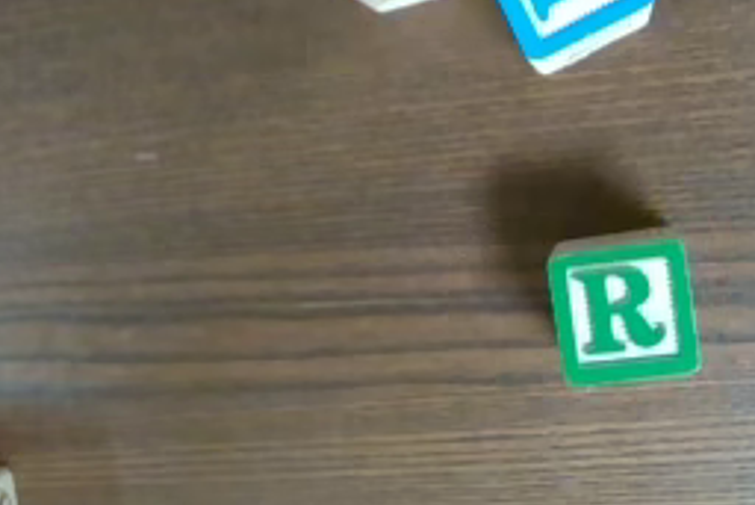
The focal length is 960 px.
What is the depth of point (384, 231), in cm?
25.2
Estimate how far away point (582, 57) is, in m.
0.240
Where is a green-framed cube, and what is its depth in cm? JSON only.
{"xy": [614, 276], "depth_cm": 21.2}
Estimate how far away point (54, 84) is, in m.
0.264
